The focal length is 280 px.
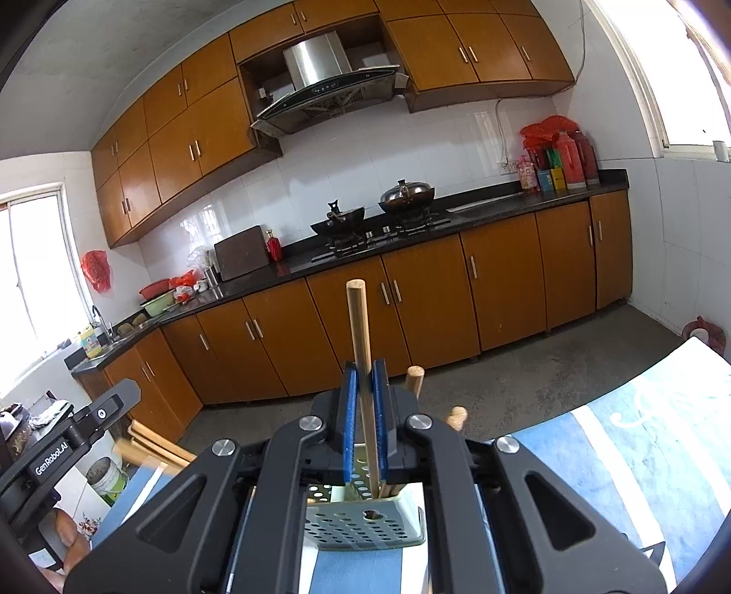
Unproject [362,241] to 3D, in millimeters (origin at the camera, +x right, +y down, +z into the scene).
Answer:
(-13, -281, 1422)

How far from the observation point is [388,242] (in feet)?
4.193

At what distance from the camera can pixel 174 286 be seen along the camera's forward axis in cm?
188.2

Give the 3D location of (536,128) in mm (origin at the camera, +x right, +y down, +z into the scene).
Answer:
(1126, -1109, 1357)

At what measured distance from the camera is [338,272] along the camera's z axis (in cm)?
132.2

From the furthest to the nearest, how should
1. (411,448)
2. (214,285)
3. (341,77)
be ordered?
(214,285), (341,77), (411,448)

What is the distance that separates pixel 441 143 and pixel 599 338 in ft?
4.997

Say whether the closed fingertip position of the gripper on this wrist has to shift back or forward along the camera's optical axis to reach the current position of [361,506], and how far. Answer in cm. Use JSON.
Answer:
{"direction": "forward", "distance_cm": 4.9}

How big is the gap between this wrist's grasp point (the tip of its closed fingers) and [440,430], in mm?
60

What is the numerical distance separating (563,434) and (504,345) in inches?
52.14

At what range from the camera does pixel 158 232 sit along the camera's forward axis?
1.925m

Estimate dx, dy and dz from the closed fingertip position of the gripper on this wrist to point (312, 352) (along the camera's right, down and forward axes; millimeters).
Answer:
(-284, 265, 1349)

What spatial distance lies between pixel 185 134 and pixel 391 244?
4.857ft

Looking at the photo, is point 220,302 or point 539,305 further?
point 220,302

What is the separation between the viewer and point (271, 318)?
56.09 inches

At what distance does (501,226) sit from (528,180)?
2.193 ft

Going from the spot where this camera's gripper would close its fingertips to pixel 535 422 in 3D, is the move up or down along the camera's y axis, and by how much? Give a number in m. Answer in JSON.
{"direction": "down", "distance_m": 0.481}

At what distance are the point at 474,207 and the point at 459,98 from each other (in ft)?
2.371

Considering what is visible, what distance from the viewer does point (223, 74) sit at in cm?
115.6

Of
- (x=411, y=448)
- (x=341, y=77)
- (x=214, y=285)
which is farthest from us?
(x=214, y=285)

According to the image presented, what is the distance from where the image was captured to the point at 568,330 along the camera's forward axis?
1347 mm

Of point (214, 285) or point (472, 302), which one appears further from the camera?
point (214, 285)

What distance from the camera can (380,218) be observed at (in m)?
1.660

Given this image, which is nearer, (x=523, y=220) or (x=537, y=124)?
(x=523, y=220)

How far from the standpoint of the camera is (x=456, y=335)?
1394 mm

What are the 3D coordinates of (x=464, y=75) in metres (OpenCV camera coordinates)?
(0.536, -1.200, 1.108)

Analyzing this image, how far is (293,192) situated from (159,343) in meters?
1.369
